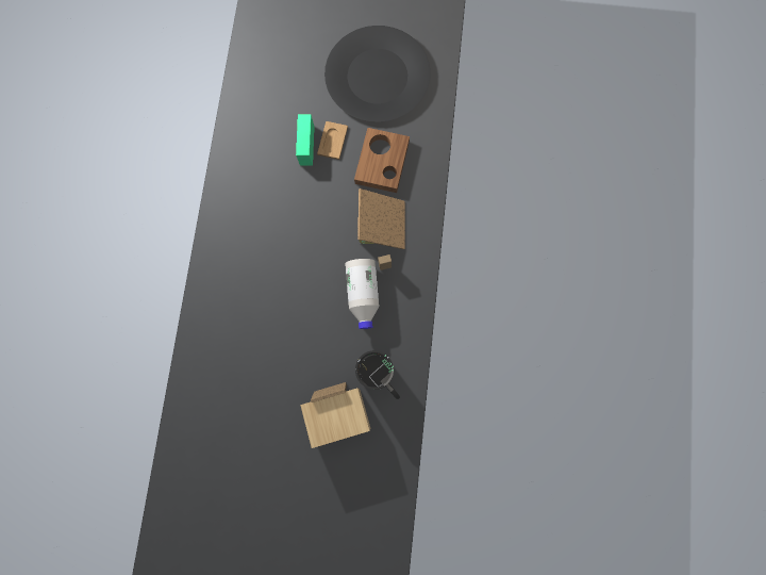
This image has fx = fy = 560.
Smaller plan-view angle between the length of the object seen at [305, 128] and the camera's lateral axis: 89 deg
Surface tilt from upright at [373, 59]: 90 deg
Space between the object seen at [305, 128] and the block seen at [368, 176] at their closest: 11 cm
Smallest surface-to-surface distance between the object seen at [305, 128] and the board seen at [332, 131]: 1 cm
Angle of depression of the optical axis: 79 deg
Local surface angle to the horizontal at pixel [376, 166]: 0 deg
